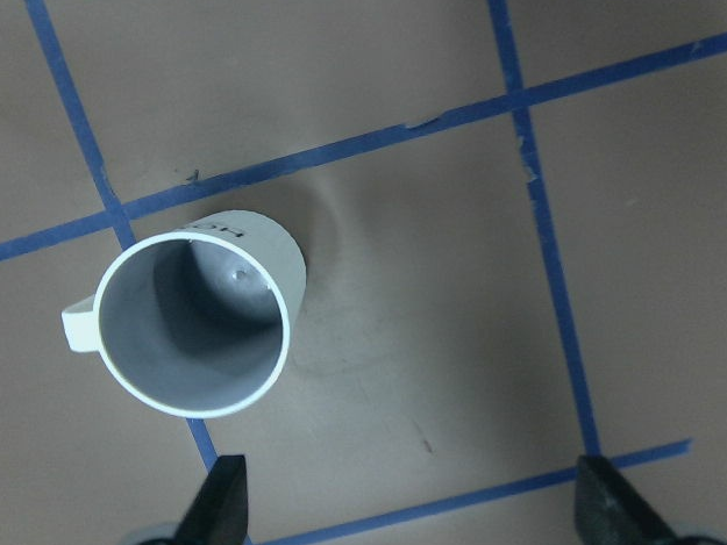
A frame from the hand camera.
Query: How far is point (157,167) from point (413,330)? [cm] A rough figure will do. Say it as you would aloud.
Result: Seventeen centimetres
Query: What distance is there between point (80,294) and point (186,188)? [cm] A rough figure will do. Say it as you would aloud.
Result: Nine centimetres
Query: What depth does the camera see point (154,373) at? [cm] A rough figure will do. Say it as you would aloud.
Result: Twenty-five centimetres
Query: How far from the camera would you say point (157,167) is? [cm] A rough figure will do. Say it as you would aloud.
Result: Thirty centimetres
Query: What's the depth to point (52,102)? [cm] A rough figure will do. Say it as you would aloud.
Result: Thirty centimetres
